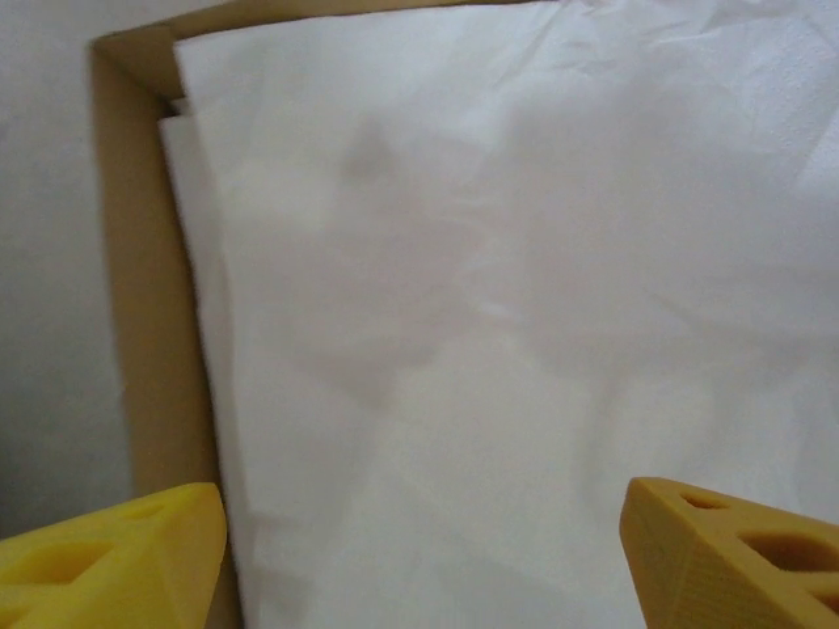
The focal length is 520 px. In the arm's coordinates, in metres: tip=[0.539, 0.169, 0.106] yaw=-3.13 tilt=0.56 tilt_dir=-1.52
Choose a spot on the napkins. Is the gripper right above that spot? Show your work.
Napkins: at (523, 262)
Where the gripper would land: (426, 457)
Offset right in the picture: about 0.029 m
Offset up in the picture: about 0.056 m
Picture right, in the arm's axes = (cos(yaw), sin(yaw)) = (cos(-3.13), sin(-3.13)) = (-1.000, -0.012)
Picture up, in the arm's axes = (-sin(yaw), cos(yaw)) = (0.012, -1.000)
Move = offset right * picture right + offset up * picture up = 0.029 * (-1.000, -0.012) + 0.056 * (0.012, -1.000) = (-0.028, -0.056) m
New position = tip + move = (0.539, 0.169) + (-0.028, -0.056) = (0.511, 0.113) m
Distance to move = sqrt((-0.028)^2 + (-0.056)^2) = 0.063 m
Lined up (within 0.02 m)? 0.063 >= 0.02, so no
